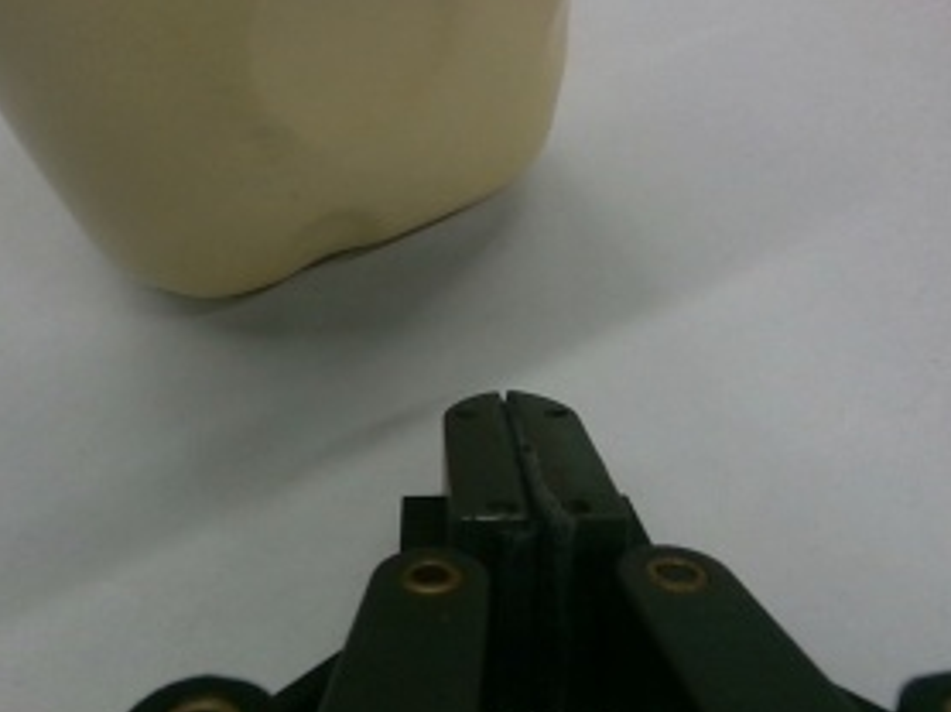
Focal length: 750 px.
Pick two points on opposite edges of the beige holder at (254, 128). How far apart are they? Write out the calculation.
Real span ≈ 7.6 cm
Opposite edges: (25, 145), (538, 145)
Apparent span = 538 - 25 = 513 px
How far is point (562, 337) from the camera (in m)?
0.13
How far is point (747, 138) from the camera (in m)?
0.15
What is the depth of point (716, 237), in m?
0.14
